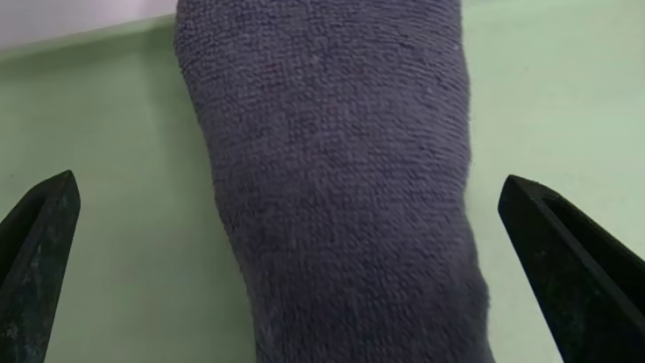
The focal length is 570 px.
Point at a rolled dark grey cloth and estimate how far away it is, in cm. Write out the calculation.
Pixel: (341, 225)
Edges: (232, 248), (466, 214)
Size in the image = √((466 - 232)² + (248 - 214)²) = 236 px
Real size ≈ 4.7 cm
Depth = focal length × real size / size in the image = 570 × 4.7 / 236 = 11.4 cm
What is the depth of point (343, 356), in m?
0.107
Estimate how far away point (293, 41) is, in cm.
11.1
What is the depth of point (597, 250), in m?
0.095
